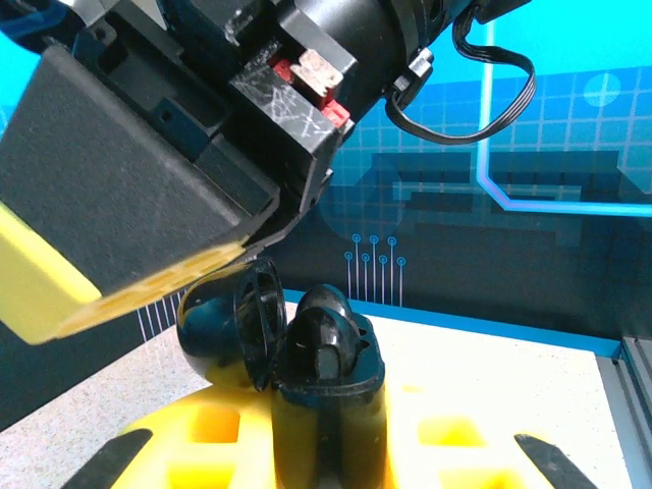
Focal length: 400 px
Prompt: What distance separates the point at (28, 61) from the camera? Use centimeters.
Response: 51.2

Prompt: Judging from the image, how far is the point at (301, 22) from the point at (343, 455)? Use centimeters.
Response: 8.0

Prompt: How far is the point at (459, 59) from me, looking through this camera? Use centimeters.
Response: 61.6

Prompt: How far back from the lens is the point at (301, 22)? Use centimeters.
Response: 8.0

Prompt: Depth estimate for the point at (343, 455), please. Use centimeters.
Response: 6.0

